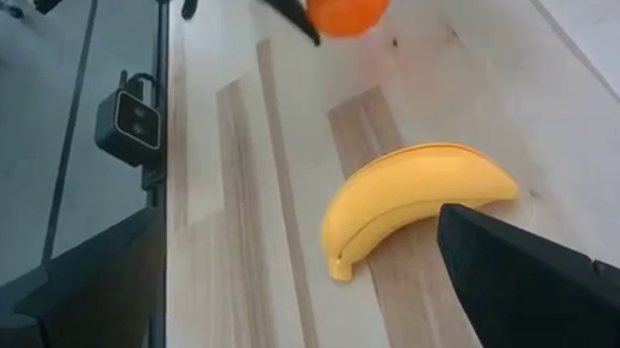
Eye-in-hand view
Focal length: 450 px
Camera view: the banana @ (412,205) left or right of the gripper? Right.
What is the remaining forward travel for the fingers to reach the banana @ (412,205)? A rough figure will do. About 4 in.
